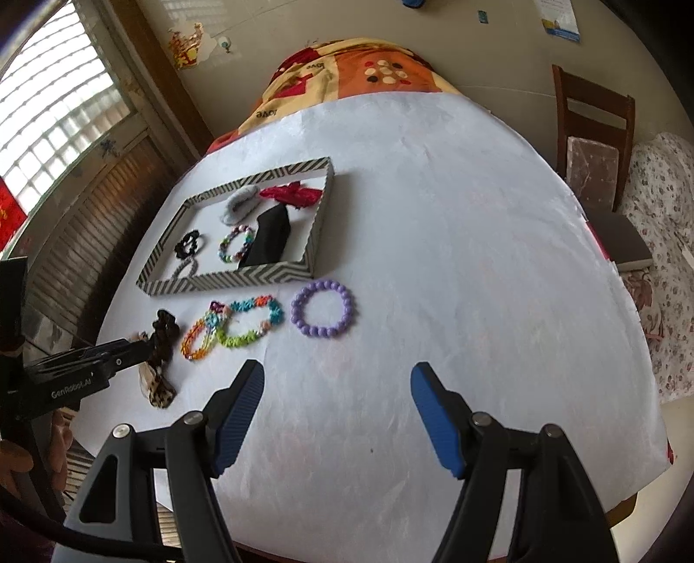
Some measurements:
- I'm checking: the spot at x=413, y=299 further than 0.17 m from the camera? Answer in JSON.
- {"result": true}
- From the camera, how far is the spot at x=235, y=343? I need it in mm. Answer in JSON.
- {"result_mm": 280}
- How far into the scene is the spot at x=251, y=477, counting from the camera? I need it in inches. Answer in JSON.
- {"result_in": 7.7}
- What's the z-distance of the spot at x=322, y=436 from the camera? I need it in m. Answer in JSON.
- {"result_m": 0.206}
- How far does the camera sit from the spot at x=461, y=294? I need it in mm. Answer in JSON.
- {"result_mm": 242}
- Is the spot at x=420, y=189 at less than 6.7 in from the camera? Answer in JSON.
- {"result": false}
